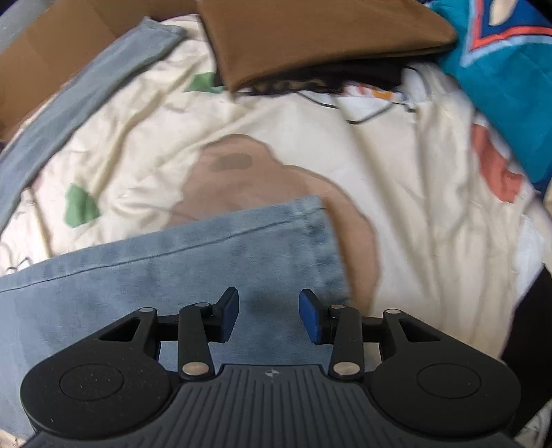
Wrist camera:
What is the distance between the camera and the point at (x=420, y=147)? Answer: In this image, the depth of the point at (x=420, y=147) is roughly 19.3 centimetres.
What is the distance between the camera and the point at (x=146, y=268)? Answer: In this image, the depth of the point at (x=146, y=268) is roughly 18.6 centimetres.
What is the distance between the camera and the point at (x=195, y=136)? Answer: In this image, the depth of the point at (x=195, y=136) is roughly 23.0 centimetres.
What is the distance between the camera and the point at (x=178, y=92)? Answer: In this image, the depth of the point at (x=178, y=92) is roughly 27.5 centimetres.
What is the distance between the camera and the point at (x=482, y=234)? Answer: In this image, the depth of the point at (x=482, y=234) is roughly 16.9 centimetres.
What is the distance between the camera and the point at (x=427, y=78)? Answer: In this image, the depth of the point at (x=427, y=78) is roughly 22.1 centimetres.
